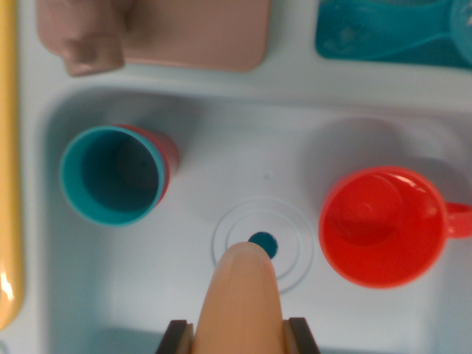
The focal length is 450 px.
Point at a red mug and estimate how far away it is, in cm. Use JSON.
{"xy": [384, 225], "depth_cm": 24.7}
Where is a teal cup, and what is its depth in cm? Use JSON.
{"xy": [114, 175], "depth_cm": 23.2}
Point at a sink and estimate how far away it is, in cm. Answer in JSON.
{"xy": [243, 148], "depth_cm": 24.7}
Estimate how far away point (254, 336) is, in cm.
11.8
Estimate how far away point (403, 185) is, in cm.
23.1
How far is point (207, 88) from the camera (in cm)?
18.0
